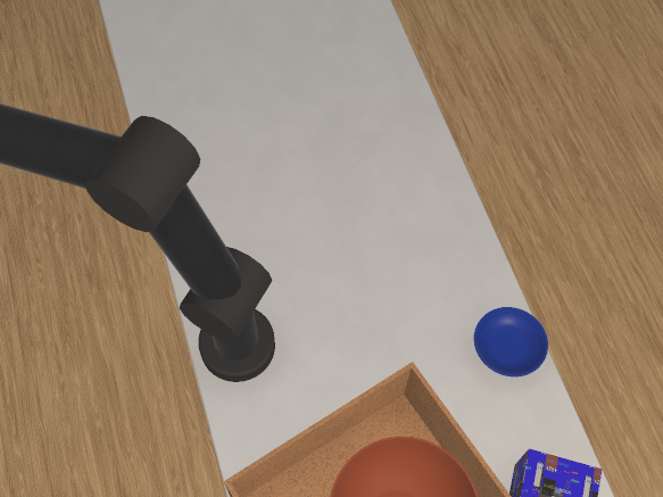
Between the box at (556, 494) and the bowl at (511, 341), the distance is 0.9 ft.
The bowl at (511, 341) has a depth from the camera of 4.4 ft.
Between the surface at (171, 101) and the surface at (325, 437), the distance is 2.2 ft.
The distance between the lens and the box at (556, 494) is 3.7 ft.
